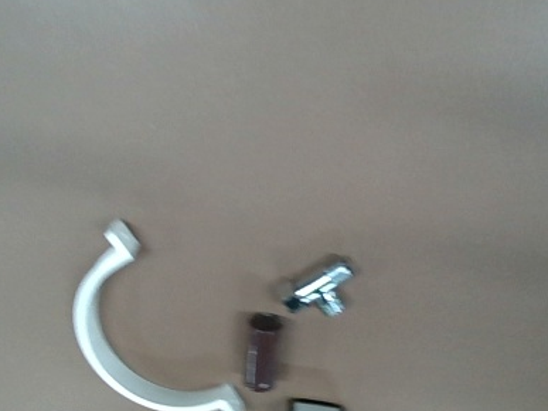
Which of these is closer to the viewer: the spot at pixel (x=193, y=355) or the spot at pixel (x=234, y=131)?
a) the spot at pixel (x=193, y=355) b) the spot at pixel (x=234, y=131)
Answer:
b
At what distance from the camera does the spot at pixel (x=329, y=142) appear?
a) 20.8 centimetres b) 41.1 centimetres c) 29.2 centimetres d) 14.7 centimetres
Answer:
b
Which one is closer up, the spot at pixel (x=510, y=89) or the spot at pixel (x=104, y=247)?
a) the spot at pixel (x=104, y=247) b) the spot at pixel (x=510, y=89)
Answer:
b
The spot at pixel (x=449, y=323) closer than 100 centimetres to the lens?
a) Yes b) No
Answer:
a
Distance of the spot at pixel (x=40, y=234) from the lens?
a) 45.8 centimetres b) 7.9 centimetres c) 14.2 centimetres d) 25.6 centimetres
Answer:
a
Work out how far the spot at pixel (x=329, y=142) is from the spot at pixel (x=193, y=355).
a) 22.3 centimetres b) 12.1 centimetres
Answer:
a
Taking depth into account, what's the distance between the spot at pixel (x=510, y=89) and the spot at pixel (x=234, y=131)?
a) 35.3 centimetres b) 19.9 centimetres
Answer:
b
